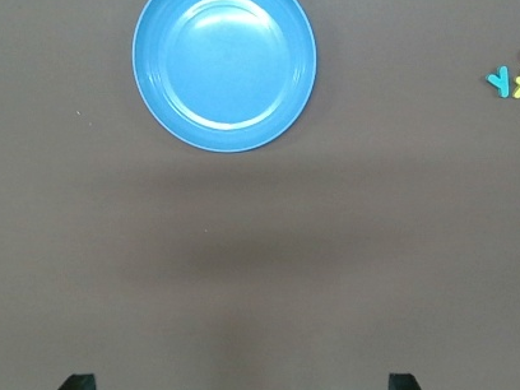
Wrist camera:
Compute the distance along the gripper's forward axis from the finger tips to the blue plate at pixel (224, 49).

Estimated 0.396 meters.

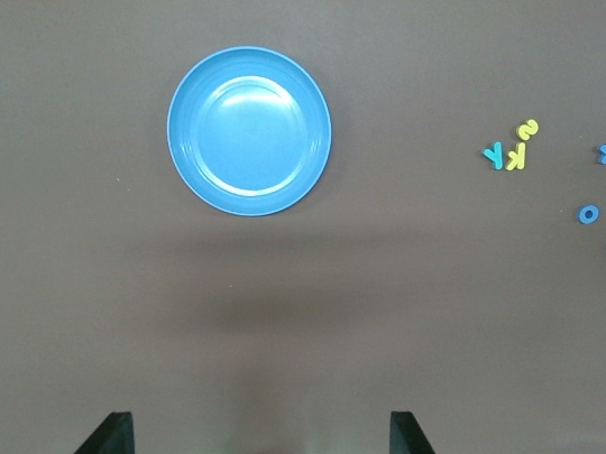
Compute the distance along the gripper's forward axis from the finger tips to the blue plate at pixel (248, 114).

Estimated 0.387 meters.

